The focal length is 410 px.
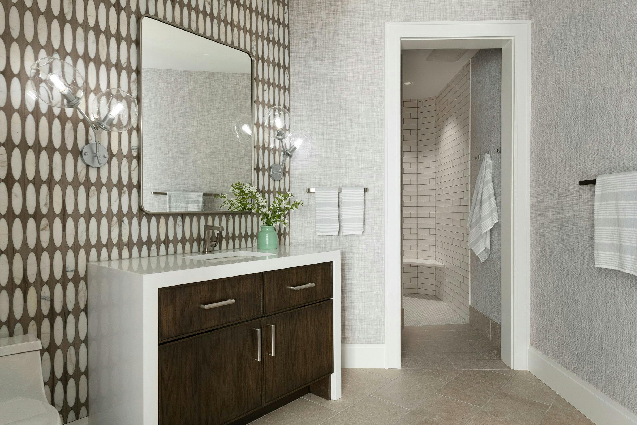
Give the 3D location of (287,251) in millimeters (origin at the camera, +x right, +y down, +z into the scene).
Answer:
(-173, 220, 2334)

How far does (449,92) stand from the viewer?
193 inches

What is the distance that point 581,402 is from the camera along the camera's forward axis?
7.13 ft

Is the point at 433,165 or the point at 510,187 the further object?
the point at 433,165

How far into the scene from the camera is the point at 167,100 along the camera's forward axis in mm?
2176

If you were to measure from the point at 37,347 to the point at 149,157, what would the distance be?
0.98 metres

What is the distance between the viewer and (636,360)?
1809mm

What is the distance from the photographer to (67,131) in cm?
179

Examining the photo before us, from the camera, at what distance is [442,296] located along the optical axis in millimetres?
5250

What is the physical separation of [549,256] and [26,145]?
2.78 metres

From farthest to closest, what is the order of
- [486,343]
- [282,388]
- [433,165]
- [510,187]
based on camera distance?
[433,165] → [486,343] → [510,187] → [282,388]

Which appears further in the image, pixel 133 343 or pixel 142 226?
pixel 142 226

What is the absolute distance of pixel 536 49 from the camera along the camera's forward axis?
2660 millimetres

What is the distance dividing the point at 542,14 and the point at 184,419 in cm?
299

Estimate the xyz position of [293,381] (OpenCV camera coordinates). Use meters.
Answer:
(-0.13, 0.87, 2.12)

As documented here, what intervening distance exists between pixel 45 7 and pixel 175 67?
614mm

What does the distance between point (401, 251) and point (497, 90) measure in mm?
1473

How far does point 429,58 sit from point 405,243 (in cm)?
269

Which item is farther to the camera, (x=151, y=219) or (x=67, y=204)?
(x=151, y=219)

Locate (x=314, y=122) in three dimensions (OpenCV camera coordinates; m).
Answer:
(-0.03, -0.63, 2.89)

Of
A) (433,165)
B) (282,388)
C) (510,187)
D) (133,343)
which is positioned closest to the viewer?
(133,343)

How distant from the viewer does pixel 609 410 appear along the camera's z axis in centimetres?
196

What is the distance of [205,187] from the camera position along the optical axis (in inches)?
92.9
